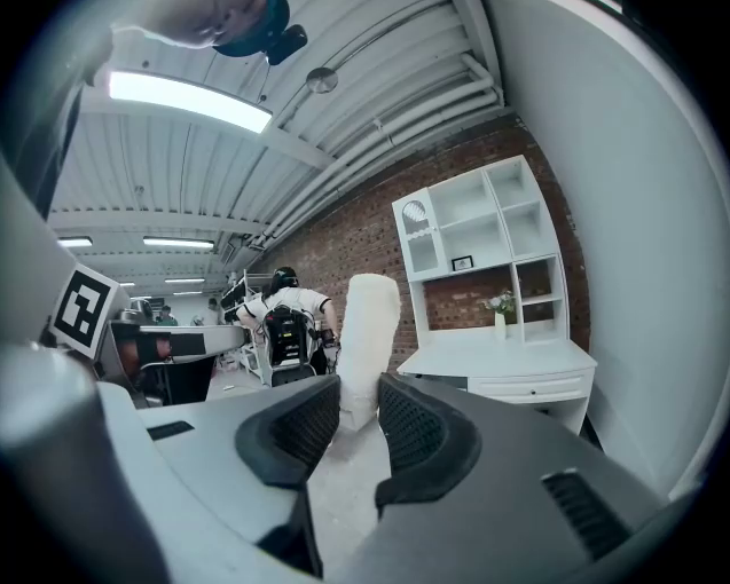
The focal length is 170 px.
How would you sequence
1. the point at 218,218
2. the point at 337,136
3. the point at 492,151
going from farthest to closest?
the point at 218,218
the point at 337,136
the point at 492,151

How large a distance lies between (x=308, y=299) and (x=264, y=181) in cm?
188.3

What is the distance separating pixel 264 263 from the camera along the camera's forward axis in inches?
137.54

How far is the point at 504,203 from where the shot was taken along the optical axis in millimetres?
964

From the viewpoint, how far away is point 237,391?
2.16 m

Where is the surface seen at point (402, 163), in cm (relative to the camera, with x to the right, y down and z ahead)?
(39.9, -133.6, 151.2)

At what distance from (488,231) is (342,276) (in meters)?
1.58

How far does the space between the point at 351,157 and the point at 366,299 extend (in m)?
1.81

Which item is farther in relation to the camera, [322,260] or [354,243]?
[322,260]

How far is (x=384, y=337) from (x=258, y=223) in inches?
140.52

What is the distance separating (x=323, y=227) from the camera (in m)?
2.25

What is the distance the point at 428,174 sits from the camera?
1.37 metres

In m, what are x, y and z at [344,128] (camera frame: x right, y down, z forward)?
(-0.213, -1.733, 1.395)

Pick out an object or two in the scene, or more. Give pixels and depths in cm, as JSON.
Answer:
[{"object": "desk", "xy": [503, 364], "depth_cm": 69.7}]

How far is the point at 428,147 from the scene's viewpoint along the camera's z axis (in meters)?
1.34

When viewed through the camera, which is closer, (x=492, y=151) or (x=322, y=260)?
(x=492, y=151)

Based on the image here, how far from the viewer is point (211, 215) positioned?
2065 millimetres

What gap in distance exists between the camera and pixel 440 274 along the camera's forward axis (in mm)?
1092
